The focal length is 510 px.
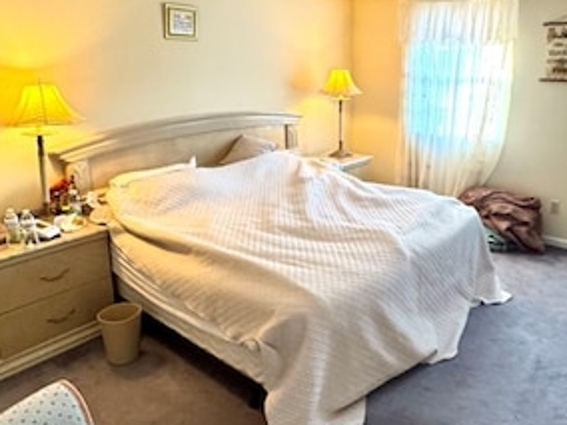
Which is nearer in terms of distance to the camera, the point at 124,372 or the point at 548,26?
the point at 124,372

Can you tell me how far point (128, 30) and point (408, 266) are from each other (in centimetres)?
246

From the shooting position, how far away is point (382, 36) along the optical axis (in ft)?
16.4

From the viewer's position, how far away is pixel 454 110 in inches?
182

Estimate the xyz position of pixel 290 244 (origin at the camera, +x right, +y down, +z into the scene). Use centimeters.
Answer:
(6, 15, 274)

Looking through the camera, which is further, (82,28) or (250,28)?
(250,28)

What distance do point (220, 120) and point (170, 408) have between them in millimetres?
2246

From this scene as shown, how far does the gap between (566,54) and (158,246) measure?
3500mm

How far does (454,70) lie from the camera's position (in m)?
4.52

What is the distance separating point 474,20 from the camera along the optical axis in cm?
429

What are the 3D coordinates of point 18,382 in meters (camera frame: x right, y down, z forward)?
(-1.35, 0.86, 2.92)

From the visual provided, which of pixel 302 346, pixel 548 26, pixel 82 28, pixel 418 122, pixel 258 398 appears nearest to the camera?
pixel 302 346

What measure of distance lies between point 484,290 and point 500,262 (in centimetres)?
82

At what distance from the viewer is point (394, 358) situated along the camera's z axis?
252 centimetres

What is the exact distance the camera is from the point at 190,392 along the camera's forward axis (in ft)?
9.00

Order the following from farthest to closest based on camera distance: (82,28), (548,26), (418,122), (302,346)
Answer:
(418,122) → (548,26) → (82,28) → (302,346)

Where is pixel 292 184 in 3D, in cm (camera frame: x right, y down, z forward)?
(9, -22, 356)

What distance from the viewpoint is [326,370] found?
2269 mm

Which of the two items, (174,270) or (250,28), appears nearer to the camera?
(174,270)

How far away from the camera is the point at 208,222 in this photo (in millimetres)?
3001

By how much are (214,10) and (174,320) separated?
242cm

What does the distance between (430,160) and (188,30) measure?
2.60 metres

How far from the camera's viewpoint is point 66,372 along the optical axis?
9.77 feet
